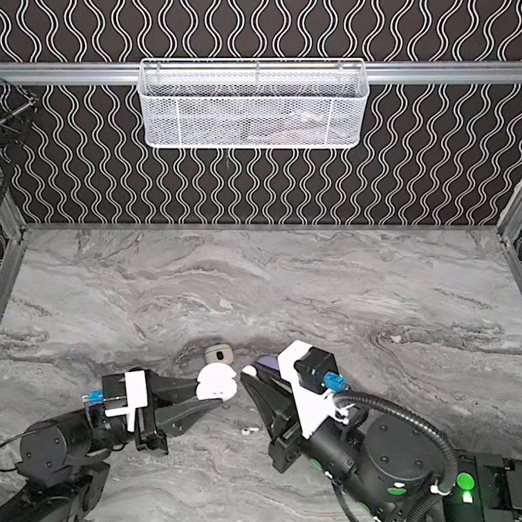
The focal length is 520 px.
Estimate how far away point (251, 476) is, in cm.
86.8
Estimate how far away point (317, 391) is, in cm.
46.3
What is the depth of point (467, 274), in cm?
115.5
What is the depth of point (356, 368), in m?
1.00
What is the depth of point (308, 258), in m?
1.18
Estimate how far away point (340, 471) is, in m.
0.49
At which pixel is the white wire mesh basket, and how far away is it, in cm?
(186, 104), 103.9 cm
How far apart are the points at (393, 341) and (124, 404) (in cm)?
65.4
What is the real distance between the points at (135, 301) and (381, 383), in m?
0.53
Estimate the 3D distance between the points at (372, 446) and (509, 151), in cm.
91.9
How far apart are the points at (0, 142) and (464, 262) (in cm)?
99.7
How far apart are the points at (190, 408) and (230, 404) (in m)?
0.05
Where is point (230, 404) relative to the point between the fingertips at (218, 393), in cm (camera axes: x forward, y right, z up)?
0.2, 1.5, -1.4
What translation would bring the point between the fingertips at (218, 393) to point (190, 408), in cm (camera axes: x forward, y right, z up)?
-1.8, -3.2, -1.4
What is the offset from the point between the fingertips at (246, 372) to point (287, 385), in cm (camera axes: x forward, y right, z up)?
-9.8, 3.7, 0.5
